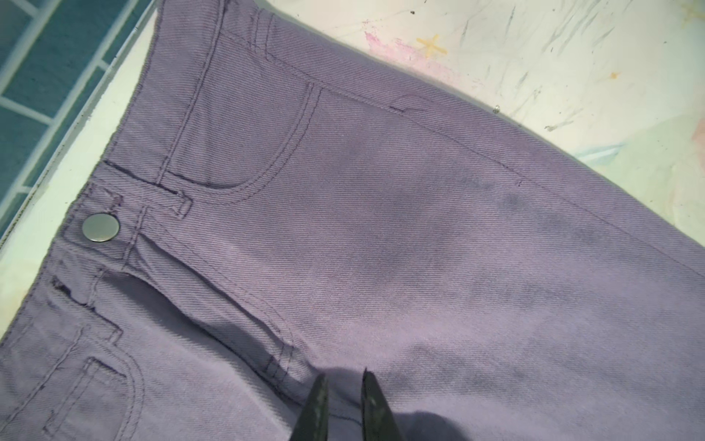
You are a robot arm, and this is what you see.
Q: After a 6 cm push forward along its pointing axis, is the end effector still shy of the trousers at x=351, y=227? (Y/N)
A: Y
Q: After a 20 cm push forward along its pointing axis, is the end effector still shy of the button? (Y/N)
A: N
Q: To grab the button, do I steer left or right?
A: left
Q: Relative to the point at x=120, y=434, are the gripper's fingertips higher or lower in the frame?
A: higher
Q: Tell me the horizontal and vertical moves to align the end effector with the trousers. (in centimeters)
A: right: 0 cm / up: 1 cm
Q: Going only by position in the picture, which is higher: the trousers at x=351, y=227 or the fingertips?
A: the trousers at x=351, y=227
